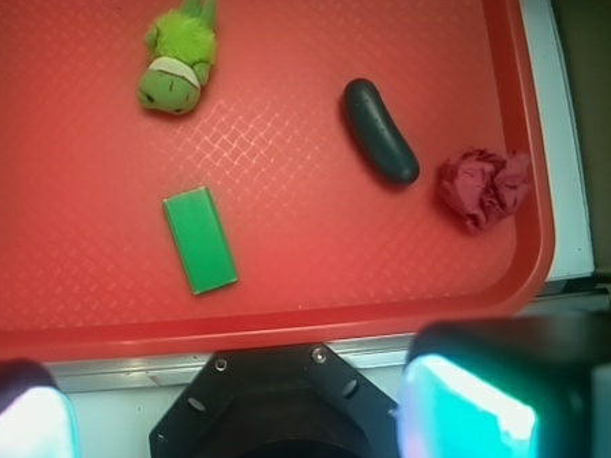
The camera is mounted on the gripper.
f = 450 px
Prompt: Hey, which is nearer the camera, pixel 577,15 or pixel 3,175?
Response: pixel 3,175

Prompt: how far is pixel 392,66 from pixel 318,96 in real life
Use metres.
Response: around 0.057 m

Prompt: Find the red paper. Give the pixel, then the depth in metres.
Response: 483,186, 0.288 m

